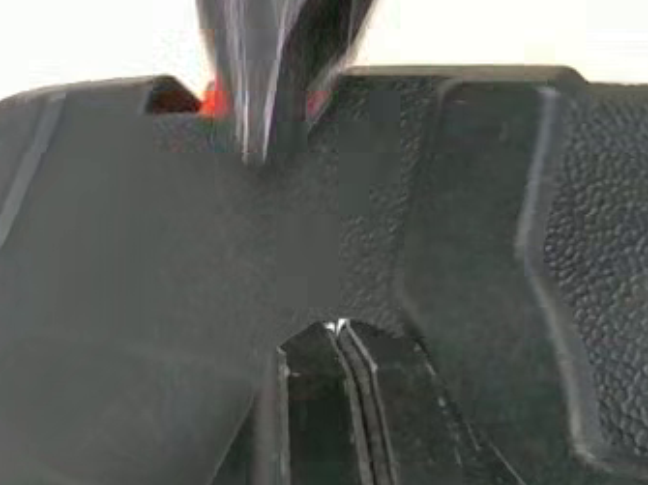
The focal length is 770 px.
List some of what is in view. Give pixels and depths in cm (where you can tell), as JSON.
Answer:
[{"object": "orange latch", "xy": [211, 95]}, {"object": "black tool case", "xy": [122, 424], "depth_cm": 11.4}]

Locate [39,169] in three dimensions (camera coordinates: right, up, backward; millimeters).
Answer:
(-59, 15, -156)

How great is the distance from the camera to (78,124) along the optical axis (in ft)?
0.52

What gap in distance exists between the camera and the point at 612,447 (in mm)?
88

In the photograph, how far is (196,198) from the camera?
0.429 ft

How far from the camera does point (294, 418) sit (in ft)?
0.23

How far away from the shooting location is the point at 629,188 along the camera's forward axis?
0.342 feet

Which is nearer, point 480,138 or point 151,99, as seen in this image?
point 480,138

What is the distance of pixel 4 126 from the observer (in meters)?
0.17

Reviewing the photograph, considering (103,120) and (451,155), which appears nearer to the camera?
(451,155)

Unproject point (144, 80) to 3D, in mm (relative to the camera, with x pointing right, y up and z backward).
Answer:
(-36, 33, -156)

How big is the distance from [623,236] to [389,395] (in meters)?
0.04

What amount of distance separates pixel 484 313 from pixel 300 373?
0.102 ft

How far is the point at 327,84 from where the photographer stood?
0.12 metres

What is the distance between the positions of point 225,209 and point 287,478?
2.70 inches

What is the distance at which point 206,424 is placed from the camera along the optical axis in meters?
0.11

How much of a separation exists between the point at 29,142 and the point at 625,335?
12.4 centimetres
